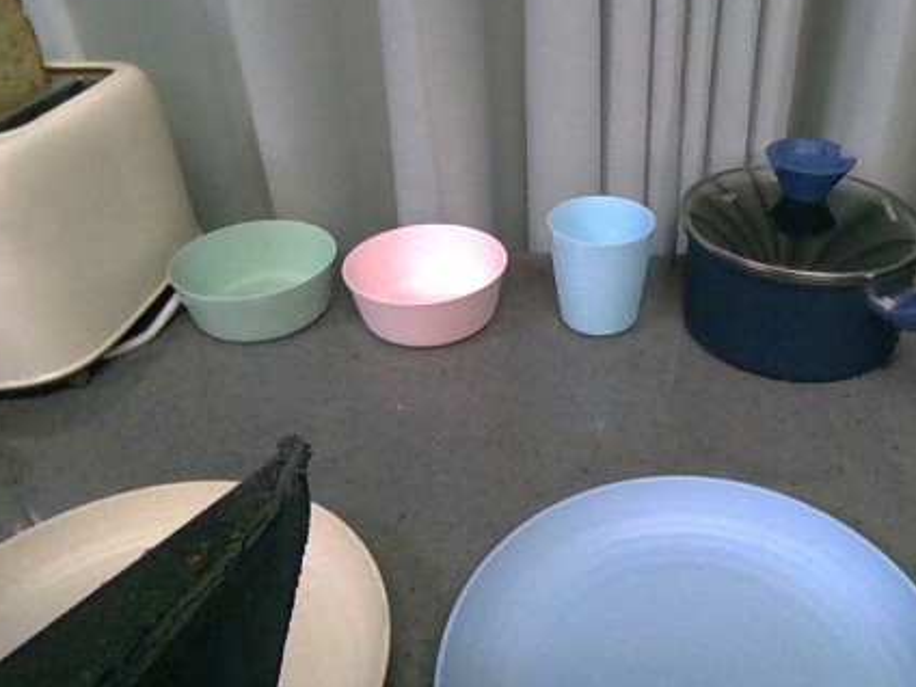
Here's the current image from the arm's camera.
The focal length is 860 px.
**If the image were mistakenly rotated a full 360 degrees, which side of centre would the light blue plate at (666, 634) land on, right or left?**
right

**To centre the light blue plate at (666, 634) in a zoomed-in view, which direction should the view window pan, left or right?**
right

